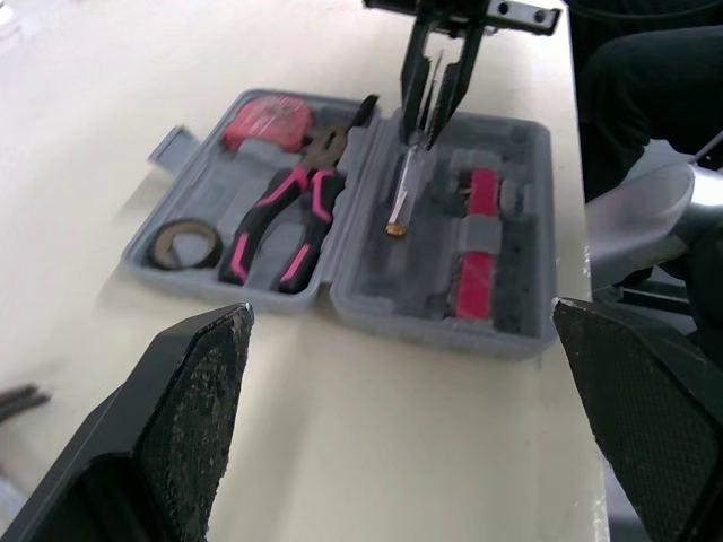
Where along the depth axis is the spot at pixel column 31, row 453, counting from the camera? Roughly is fine. Approx. 202 millimetres
Where along the depth axis is the spot at pixel column 521, row 102, counting from the camera? Roughly is fine. Approx. 382 millimetres
Where along the depth axis is the spot at pixel column 103, row 408, counting from the camera? Roughly is fine. Approx. 61 millimetres
Where along the depth axis is the spot at pixel column 559, row 259, counting from the camera? Roughly is fine. Approx. 272 millimetres
Where along the depth axis is the spot at pixel column 381, row 199, counting from the camera? Roughly is fine. Approx. 286 millimetres
Where along the depth axis is the spot at pixel column 269, row 17, counting from the camera? Roughly is fine. Approx. 483 millimetres
Under 200 millimetres from the camera, the spot at pixel column 271, row 167? True or false? False
